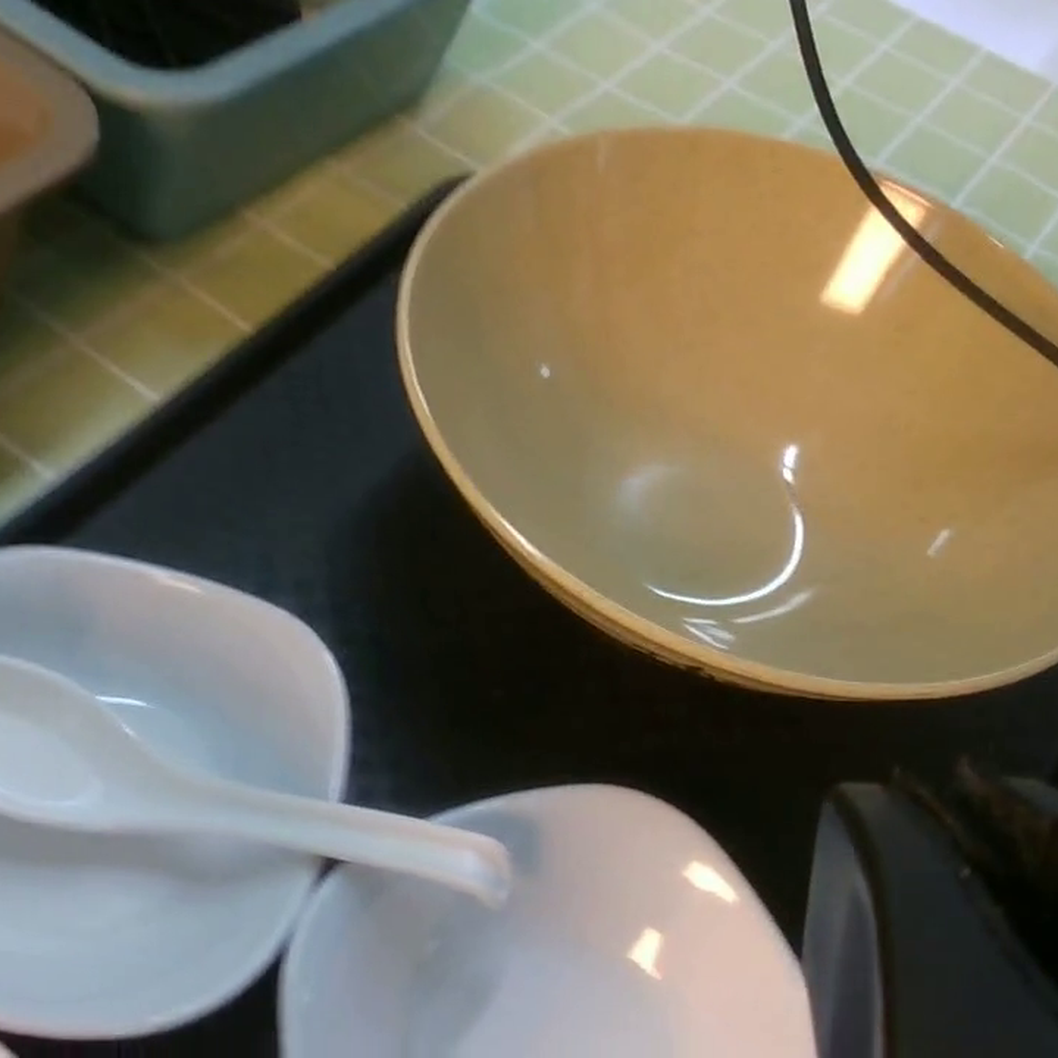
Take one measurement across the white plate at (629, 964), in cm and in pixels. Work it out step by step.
Actual size ≈ 12.4 cm
Edge pixels: (300, 922), (773, 922)
Size in the image = 773 - 300 = 473 px
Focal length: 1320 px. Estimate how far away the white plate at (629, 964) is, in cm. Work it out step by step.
Depth = focal length * actual size / size in the image = 1320 * 12.4 / 473 = 34.6 cm
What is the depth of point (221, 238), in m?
0.516
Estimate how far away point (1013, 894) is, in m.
0.098
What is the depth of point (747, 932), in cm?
34.8
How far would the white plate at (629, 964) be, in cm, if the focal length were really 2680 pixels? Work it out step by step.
Depth = focal length * actual size / size in the image = 2680 * 12.4 / 473 = 70.3 cm
